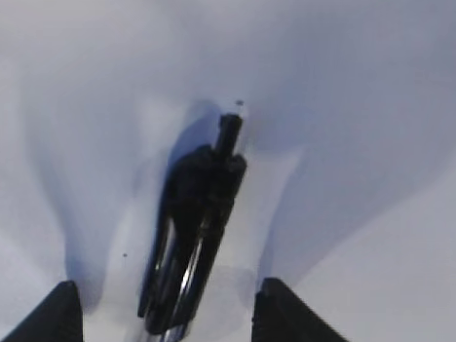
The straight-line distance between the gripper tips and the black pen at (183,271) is 0.013 m.
